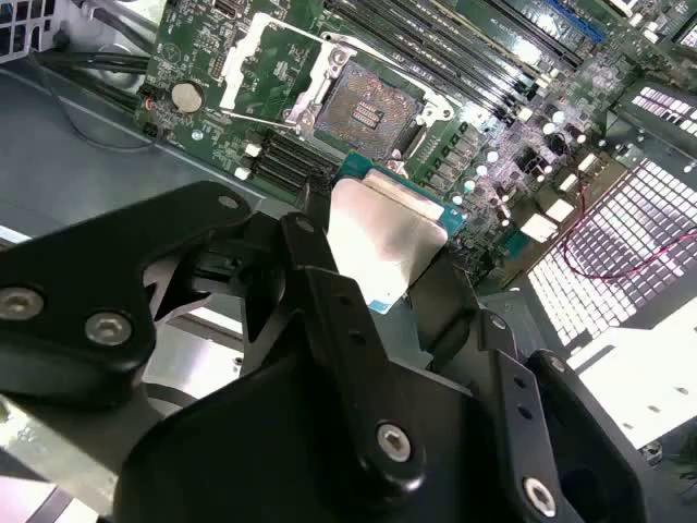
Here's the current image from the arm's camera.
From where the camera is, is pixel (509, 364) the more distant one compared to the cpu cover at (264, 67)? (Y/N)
N.
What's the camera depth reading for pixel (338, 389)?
The camera is 66mm from pixel (338, 389).
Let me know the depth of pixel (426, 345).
136mm, roughly.
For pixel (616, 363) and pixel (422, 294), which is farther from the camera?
Pixel (616, 363) is the farther one.
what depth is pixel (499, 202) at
Estimated at 338mm.
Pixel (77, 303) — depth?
It's 62mm away.
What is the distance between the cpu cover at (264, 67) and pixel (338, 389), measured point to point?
About 269mm apart.
